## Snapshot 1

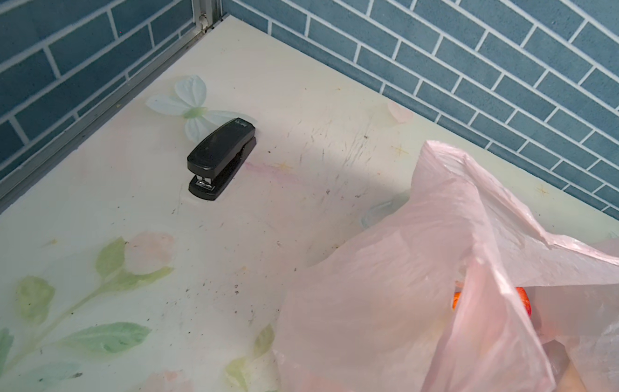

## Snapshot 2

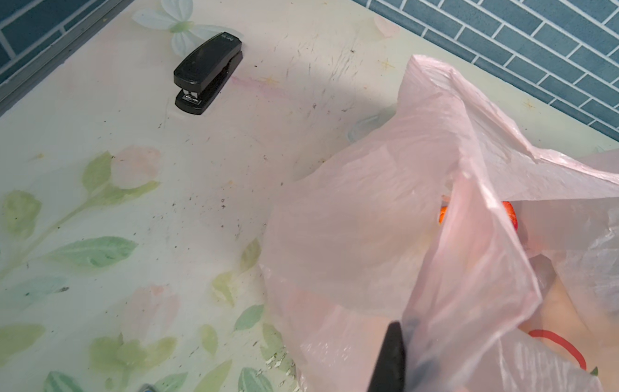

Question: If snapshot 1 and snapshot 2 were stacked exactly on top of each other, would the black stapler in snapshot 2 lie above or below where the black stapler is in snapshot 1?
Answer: above

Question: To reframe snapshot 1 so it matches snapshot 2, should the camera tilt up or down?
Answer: down

